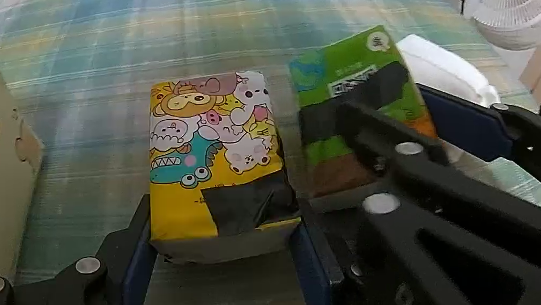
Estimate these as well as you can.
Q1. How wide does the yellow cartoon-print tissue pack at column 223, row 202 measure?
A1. 4.7 cm

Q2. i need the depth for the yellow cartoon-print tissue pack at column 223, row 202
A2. 10.3 cm

